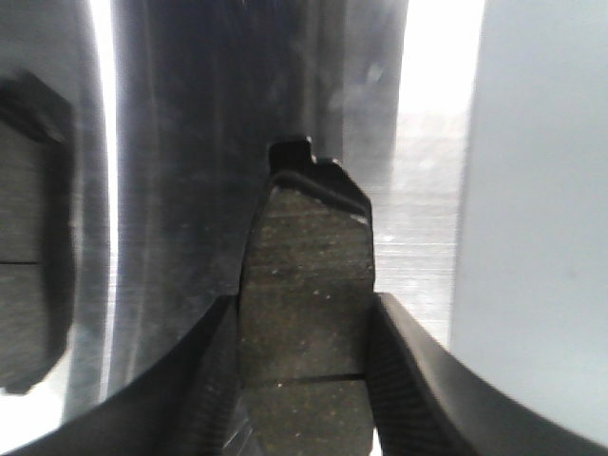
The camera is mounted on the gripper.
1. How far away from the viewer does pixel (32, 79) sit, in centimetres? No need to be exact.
17 cm
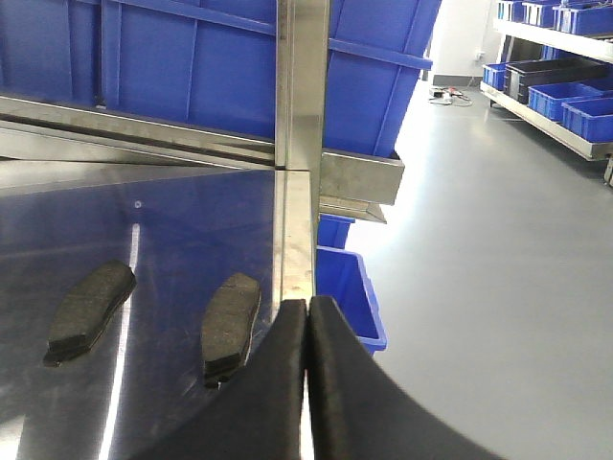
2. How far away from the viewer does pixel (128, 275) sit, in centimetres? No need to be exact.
39 cm
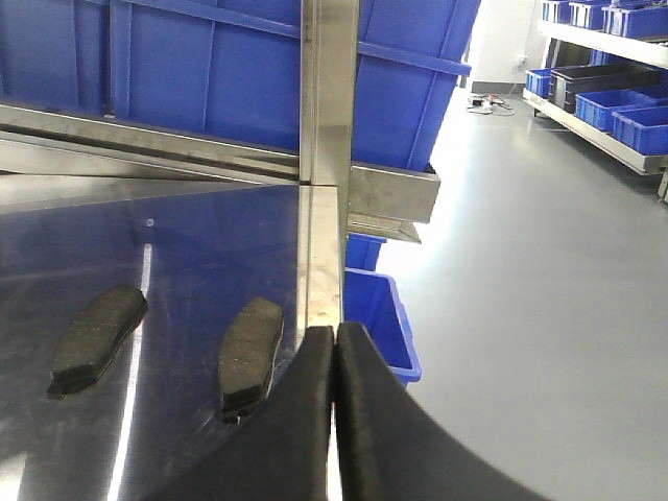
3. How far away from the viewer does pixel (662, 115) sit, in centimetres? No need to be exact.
298 cm
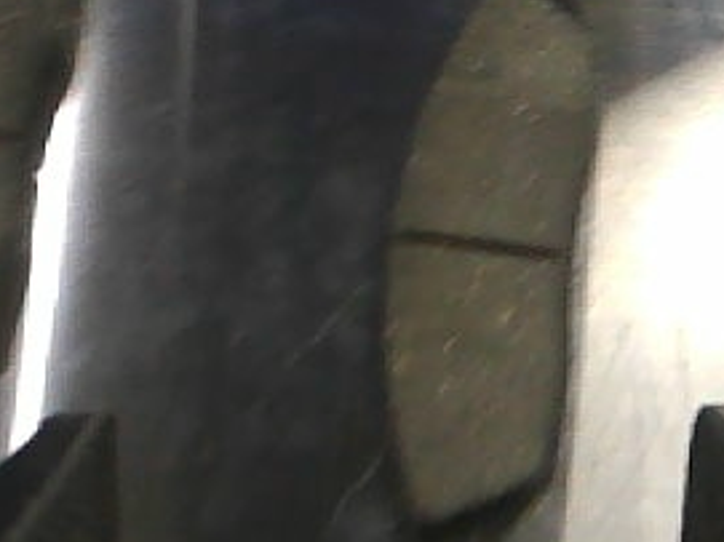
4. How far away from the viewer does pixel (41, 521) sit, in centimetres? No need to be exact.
10 cm
